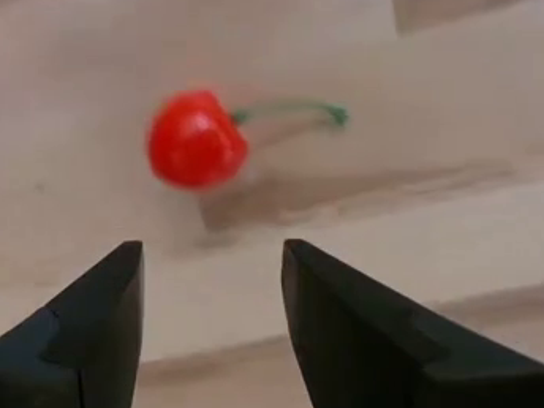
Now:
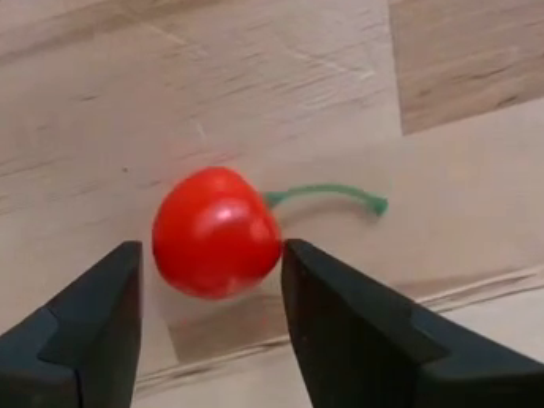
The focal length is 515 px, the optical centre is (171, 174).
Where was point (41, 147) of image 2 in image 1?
[96, 47]
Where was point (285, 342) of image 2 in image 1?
[293, 222]
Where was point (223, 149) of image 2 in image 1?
[241, 48]
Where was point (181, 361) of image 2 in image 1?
[210, 233]
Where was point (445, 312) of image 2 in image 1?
[441, 200]
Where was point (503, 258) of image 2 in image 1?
[495, 152]
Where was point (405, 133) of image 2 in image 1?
[399, 35]
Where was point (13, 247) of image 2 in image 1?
[75, 129]
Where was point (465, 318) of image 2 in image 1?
[460, 207]
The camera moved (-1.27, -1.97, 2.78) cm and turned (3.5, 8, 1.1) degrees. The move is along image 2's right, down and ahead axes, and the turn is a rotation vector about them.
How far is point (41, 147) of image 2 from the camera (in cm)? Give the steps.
Match in image 1: (96, 47)
Lens distortion: small
Corrected for the turn = (96, 47) rotated by (-3.5, -8, -1.1) degrees = (20, 79)
Shift in y = 79 - 147 = -68 px
Pixels from centre = 79 - 174 = -95 px
Depth = (focal length · move down - pixels from centre · move ahead) / shift = (515 · (-1.97) - (-95) · 2.78) / (-68) = (-1014.55 - (-264.1)) / (-68) = -750.45 / (-68) = 11.0 cm
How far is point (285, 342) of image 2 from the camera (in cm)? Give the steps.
Match in image 1: (293, 222)
Lens distortion: small
Corrected for the turn = (293, 222) rotated by (-3.5, -8, -1.1) degrees = (221, 251)
Shift in y = 251 - 342 = -91 px
Pixels from centre = 251 - 174 = 77 px
Depth = (focal length · move down - pixels from centre · move ahead) / shift = (515 · (-1.97) - 77 · 2.78) / (-91) = (-1014.55 - 214.06) / (-91) = -1228.61 / (-91) = 13.5 cm
